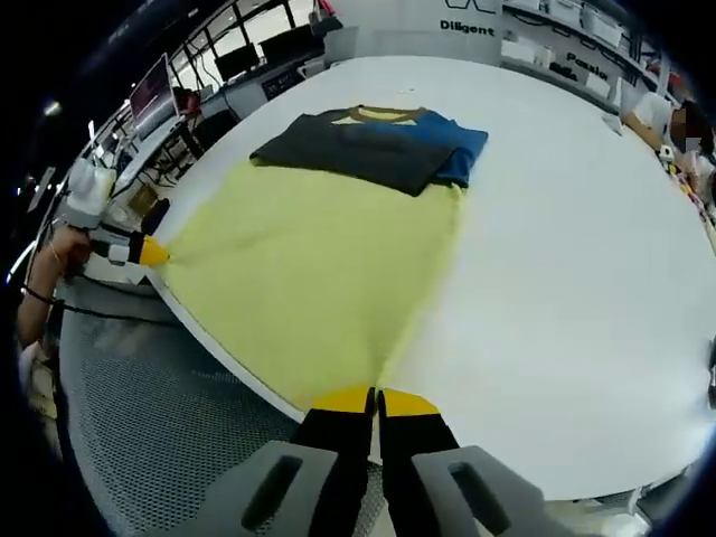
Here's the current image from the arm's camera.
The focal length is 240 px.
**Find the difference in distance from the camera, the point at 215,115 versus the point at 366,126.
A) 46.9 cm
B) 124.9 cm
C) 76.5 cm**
B) 124.9 cm

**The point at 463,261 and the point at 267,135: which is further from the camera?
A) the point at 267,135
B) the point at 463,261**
A) the point at 267,135

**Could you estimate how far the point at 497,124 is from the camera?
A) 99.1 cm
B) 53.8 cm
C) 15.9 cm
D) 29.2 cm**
D) 29.2 cm

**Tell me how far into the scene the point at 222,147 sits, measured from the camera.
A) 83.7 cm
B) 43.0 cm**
B) 43.0 cm

